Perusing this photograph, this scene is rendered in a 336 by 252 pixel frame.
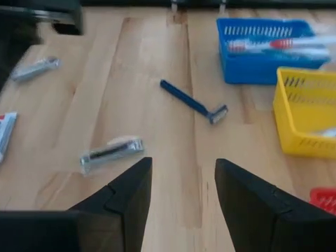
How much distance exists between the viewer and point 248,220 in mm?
73

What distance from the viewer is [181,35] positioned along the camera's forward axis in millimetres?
453

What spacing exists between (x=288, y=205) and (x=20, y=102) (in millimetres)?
382

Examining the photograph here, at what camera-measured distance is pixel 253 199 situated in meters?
0.069

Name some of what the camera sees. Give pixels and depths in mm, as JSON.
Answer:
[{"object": "razor", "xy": [194, 101], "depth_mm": 332}]

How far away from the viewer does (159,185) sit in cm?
26.5

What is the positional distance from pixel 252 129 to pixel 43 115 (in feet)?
0.976

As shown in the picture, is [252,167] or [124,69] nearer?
[252,167]

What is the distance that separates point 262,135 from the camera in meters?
0.308

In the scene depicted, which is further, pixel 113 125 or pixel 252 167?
pixel 113 125

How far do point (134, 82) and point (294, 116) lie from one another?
0.812 feet

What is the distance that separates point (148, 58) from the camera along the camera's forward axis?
16.00 inches

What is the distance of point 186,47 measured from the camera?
428 millimetres

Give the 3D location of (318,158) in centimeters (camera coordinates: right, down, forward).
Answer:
(19.2, 4.1, 28.7)

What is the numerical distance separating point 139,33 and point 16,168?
32.6 centimetres

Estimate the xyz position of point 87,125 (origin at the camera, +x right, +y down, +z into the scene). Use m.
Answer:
(-0.112, 0.000, 0.315)

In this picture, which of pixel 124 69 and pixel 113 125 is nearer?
pixel 113 125

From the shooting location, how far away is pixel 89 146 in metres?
0.294
